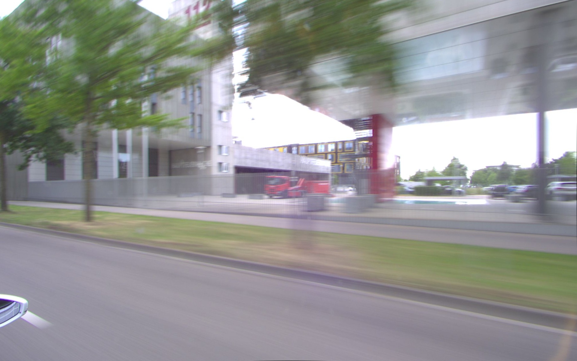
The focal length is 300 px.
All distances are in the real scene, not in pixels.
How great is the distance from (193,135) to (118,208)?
2083cm

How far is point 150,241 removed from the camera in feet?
25.3

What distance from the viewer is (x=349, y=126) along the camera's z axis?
28483mm

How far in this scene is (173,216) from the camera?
15.6 m

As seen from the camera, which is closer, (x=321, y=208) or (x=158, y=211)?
(x=321, y=208)

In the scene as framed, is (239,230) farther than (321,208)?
No

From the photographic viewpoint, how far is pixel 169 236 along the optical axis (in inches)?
330

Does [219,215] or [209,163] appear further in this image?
[209,163]

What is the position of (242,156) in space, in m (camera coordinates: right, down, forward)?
(-7.60, -4.63, 48.97)

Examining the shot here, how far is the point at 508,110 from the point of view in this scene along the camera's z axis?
22.6 meters

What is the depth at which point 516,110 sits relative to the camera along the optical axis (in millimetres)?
22629

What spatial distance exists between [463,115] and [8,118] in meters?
32.0

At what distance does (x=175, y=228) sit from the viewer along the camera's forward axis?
11.0 meters

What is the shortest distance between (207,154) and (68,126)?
1055 inches

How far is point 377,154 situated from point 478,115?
9.09 metres

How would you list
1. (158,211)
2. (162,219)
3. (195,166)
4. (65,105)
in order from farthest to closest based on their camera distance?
(195,166) > (158,211) > (162,219) > (65,105)

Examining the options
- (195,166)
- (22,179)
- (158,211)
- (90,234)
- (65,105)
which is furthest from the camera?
(195,166)

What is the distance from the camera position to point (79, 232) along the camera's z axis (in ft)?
30.8

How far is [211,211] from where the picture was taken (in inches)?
703

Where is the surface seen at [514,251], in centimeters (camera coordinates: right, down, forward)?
(547, 154, 715)

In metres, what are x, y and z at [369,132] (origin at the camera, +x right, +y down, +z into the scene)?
(6.65, -4.27, 24.39)

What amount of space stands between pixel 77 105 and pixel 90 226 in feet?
15.2

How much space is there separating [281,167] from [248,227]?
47.6m
